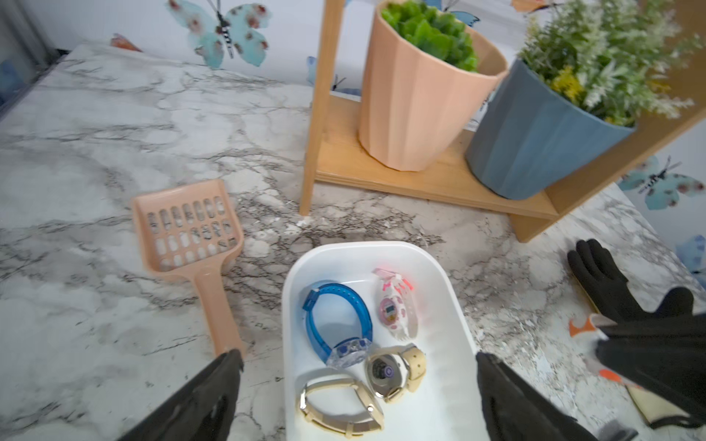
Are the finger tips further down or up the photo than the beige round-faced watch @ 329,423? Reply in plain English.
In the photo, the finger tips appear further up.
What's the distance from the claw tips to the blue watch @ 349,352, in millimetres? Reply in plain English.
Measured from the fingertips, the blue watch @ 349,352 is 134 mm away.
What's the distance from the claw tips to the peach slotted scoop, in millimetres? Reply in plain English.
Measured from the fingertips, the peach slotted scoop is 265 mm away.
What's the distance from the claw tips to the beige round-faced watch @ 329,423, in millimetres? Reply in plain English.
Measured from the fingertips, the beige round-faced watch @ 329,423 is 154 mm away.
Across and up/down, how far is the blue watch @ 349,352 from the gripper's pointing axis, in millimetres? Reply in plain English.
To center the blue watch @ 349,352 on the tool axis, the gripper moves 6 mm to the left and 104 mm down.
